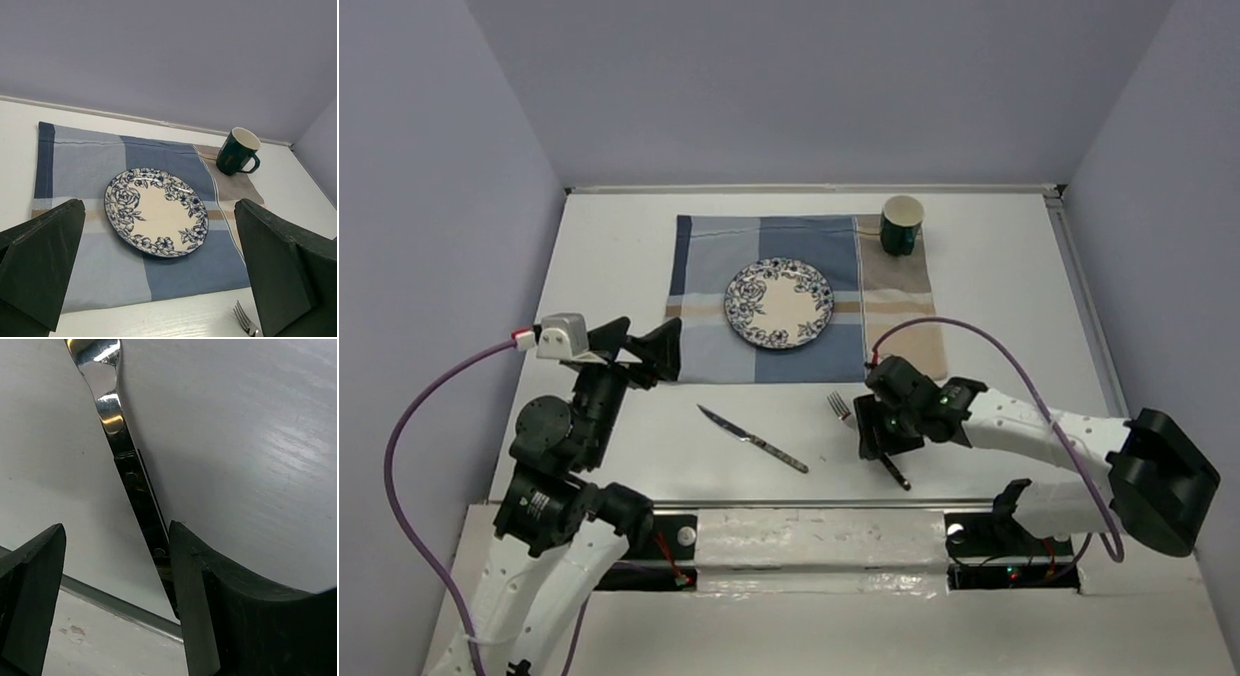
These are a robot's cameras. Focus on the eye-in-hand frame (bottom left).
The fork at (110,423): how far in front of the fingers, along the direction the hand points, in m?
roughly 0.032 metres

